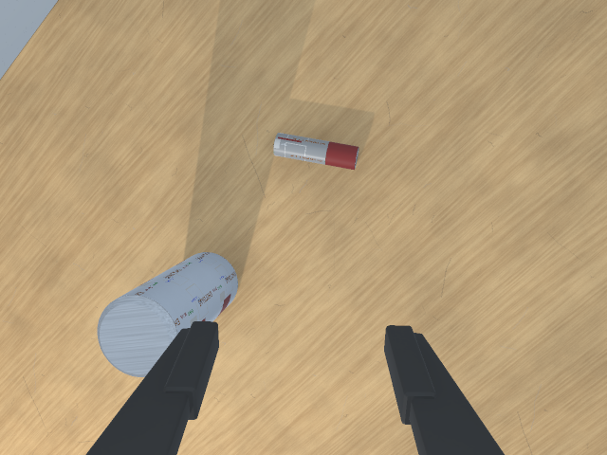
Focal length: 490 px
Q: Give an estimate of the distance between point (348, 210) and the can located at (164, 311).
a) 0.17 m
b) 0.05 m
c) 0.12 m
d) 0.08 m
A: a) 0.17 m
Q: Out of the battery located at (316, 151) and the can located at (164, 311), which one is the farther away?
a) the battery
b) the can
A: a) the battery
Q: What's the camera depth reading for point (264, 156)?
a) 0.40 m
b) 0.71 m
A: a) 0.40 m
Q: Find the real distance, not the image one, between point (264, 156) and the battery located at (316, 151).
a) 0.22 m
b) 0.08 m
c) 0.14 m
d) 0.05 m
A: d) 0.05 m
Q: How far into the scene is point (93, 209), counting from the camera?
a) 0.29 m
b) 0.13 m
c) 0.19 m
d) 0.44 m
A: d) 0.44 m
